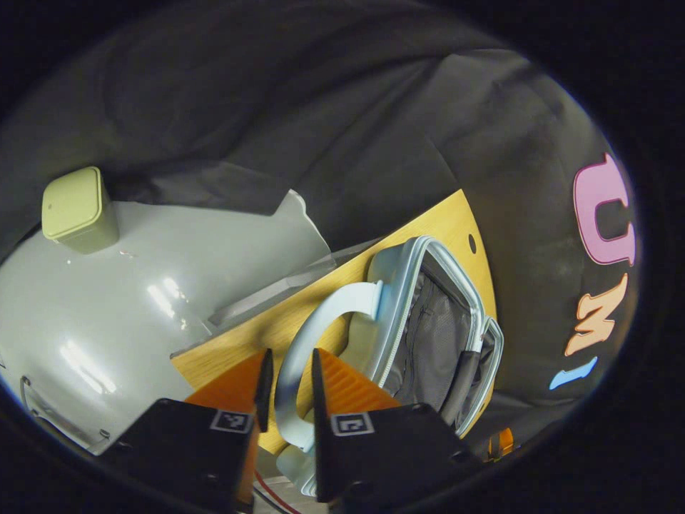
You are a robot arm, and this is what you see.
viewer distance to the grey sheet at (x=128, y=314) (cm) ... 64
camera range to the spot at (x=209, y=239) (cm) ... 98
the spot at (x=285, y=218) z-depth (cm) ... 130
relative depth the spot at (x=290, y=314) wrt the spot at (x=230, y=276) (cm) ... -82
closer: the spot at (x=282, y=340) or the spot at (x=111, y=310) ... spot at (x=282, y=340)
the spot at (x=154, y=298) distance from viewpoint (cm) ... 74
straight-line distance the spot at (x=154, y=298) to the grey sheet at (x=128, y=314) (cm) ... 16
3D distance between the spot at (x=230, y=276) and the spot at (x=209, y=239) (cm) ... 24
